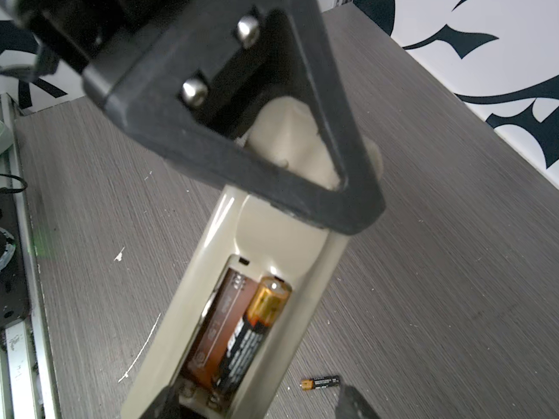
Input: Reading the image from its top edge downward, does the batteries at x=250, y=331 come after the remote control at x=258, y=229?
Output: Yes
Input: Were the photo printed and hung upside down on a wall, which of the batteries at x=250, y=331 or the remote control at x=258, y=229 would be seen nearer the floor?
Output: The remote control
